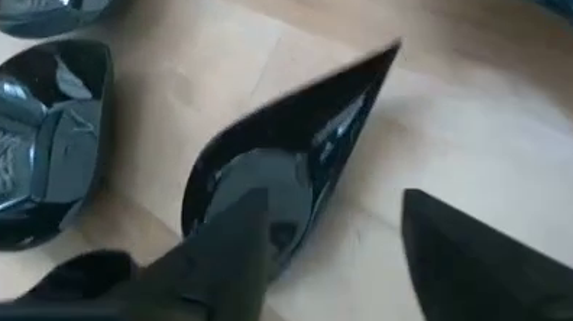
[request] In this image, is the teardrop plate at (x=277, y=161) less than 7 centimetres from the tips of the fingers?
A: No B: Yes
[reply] B: Yes
